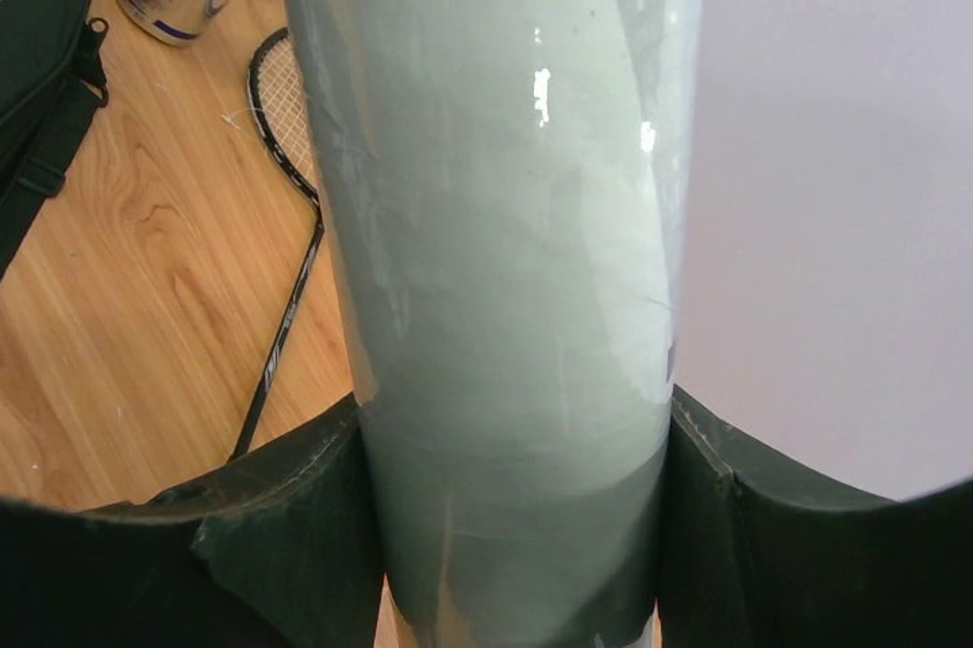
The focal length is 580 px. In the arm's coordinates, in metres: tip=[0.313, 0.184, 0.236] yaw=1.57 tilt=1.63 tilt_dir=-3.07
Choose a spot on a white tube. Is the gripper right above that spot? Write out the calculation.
White tube: at (499, 107)
Where the gripper would land: (97, 582)
Error right in the picture ≈ -0.069 m (measured in the arm's xy plane; from this camera angle, the point appears right of the landing spot)
Error up in the picture ≈ -0.031 m (measured in the arm's xy plane; from this camera angle, the point appears above the landing spot)
Picture right, in the arm's axes = (cos(yaw), sin(yaw)) = (cos(1.57), sin(1.57)) = (0.001, 1.000)
Picture up, in the arm's axes = (-sin(yaw), cos(yaw)) = (-1.000, 0.001)
Move = error right × picture right + error up × picture up = -0.069 × (0.001, 1.000) + (-0.031) × (-1.000, 0.001) = (0.031, -0.069) m
Target = tip + move = (0.313, 0.184) + (0.031, -0.069) = (0.344, 0.115) m
Length of the move = √(0.031² + (-0.069)²) = 0.076 m
Lined up (within 0.02 m)? 0.076 ≥ 0.02, so no
